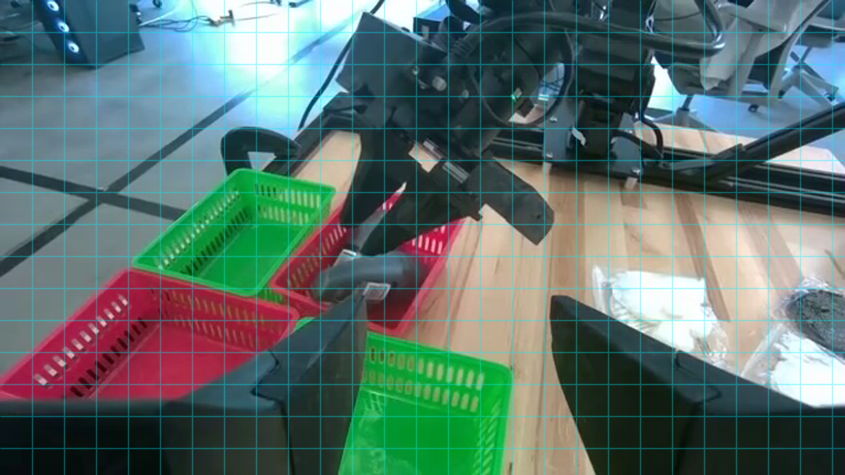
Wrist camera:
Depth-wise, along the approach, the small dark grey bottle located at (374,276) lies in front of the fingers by 205 millimetres.
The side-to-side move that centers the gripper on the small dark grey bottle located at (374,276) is 50 millimetres left.
